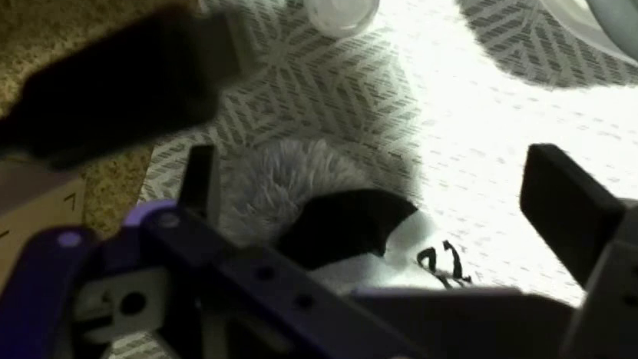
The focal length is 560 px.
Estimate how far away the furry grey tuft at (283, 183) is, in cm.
30.9
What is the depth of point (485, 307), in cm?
9.3
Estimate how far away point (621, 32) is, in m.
0.213
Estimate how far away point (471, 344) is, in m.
0.085
